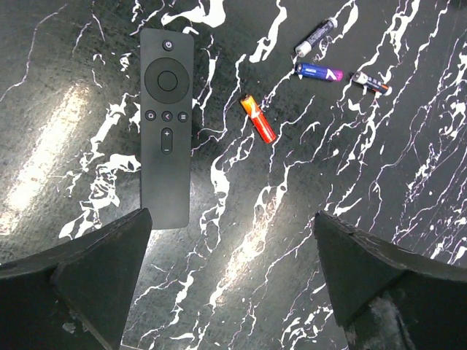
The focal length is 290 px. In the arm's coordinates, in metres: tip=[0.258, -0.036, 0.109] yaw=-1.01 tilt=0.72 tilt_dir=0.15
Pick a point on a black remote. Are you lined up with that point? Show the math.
Black remote: pixel (168, 51)
Where the gripper would land, going straight down: (192, 175)
Gap right in the image ≈ -0.020 m
Gap up in the image ≈ 0.095 m
Image right, in the arm's axes = (cos(yaw), sin(yaw)) = (cos(-1.01), sin(-1.01)) = (0.532, -0.847)
Image up, in the arm's axes = (-sin(yaw), cos(yaw)) = (0.847, 0.532)
Move = gap right * image right + gap up * image up = -0.020 * (0.532, -0.847) + 0.095 * (0.847, 0.532) = (0.070, 0.067) m
Target = tip + move = (0.258, -0.036) + (0.070, 0.067) = (0.328, 0.031) m
Distance to move = sqrt(0.070^2 + 0.067^2) = 0.097 m
Lined up (within 0.02 m)? 0.097 >= 0.02, so no
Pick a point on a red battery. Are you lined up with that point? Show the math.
Red battery: pixel (249, 102)
Where the gripper would land, going straight down: (192, 175)
Gap right in the image ≈ 0.046 m
Gap up in the image ≈ 0.061 m
Image right, in the arm's axes = (cos(yaw), sin(yaw)) = (cos(-1.01), sin(-1.01)) = (0.532, -0.847)
Image up, in the arm's axes = (-sin(yaw), cos(yaw)) = (0.847, 0.532)
Move = gap right * image right + gap up * image up = 0.046 * (0.532, -0.847) + 0.061 * (0.847, 0.532) = (0.076, -0.007) m
Target = tip + move = (0.258, -0.036) + (0.076, -0.007) = (0.334, -0.043) m
Distance to move = sqrt(0.076^2 + (-0.007)^2) = 0.076 m
Lined up (within 0.02 m)? 0.076 >= 0.02, so no
